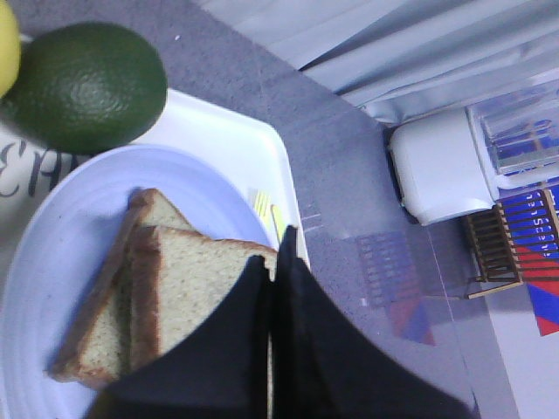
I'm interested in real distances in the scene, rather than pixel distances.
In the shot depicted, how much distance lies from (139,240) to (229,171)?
0.589 feet

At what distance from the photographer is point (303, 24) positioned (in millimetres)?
485

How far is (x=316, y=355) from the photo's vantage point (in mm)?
70

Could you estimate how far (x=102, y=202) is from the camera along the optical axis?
25.5 centimetres

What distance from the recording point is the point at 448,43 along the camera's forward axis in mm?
640

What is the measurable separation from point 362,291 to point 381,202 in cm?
23.1

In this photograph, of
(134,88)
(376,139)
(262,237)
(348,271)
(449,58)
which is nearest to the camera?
(134,88)

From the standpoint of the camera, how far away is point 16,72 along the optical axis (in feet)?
0.613

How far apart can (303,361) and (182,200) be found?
24.7cm

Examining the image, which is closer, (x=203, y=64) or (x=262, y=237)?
(x=262, y=237)

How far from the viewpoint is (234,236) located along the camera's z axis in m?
0.341

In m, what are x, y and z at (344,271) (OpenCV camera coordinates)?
(0.084, 0.106, 0.560)

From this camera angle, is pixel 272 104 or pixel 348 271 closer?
pixel 272 104

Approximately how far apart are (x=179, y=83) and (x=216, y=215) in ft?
0.394

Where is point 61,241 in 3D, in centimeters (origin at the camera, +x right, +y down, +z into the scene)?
(-11.7, 2.7, 23.1)

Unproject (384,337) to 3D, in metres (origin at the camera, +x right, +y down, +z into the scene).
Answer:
(0.149, 0.210, 0.615)

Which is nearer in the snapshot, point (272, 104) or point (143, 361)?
point (143, 361)

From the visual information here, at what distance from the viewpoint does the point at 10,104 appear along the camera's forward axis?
20.7 cm

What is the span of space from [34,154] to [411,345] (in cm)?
64.4

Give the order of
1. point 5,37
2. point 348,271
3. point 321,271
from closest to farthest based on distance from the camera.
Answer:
point 5,37 < point 321,271 < point 348,271

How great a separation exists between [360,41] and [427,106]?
1.315 feet

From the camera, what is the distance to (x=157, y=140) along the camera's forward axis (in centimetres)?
31.8

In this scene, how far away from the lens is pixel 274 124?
50.1cm
